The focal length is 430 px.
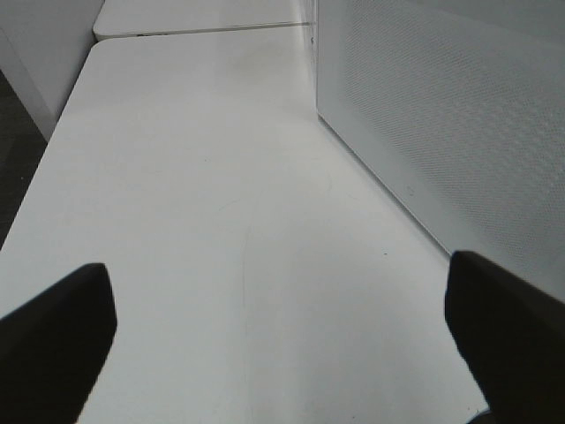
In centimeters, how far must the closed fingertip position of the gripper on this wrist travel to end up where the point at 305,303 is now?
26.1

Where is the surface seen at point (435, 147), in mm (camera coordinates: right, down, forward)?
(123, -36, 349)

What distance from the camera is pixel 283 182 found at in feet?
1.531

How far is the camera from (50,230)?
44.3cm

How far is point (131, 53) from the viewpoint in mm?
653

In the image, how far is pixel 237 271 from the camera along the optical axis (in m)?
0.398

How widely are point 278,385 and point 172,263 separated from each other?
0.488ft

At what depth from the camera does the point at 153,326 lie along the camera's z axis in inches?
14.51

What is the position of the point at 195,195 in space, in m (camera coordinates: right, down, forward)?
(-0.091, 0.003, 0.462)

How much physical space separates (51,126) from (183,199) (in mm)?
243

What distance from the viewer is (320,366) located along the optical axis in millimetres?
339

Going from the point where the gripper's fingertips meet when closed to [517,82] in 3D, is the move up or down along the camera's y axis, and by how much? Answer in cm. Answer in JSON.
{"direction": "up", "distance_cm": 9.6}

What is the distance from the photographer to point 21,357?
8.1cm

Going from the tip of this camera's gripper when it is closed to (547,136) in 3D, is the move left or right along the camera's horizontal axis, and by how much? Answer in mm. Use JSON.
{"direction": "right", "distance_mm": 154}

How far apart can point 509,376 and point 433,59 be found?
26.5 cm

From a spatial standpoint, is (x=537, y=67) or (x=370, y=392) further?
(x=370, y=392)

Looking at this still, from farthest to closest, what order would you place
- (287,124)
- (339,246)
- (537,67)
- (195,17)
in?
(195,17) > (287,124) > (339,246) > (537,67)

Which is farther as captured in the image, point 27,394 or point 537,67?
point 537,67

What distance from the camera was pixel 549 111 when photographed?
0.808 feet

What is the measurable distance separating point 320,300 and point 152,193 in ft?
0.708

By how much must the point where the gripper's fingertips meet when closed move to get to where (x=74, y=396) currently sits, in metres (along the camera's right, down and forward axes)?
(-0.047, 0.015, -0.020)

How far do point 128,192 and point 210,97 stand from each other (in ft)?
0.575

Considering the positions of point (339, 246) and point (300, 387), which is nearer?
point (300, 387)

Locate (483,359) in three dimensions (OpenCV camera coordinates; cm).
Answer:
(4.8, 4.0, 10.5)

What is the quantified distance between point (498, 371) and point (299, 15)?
2.224 ft

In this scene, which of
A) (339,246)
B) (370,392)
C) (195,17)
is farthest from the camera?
(195,17)

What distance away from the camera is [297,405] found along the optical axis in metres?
0.322
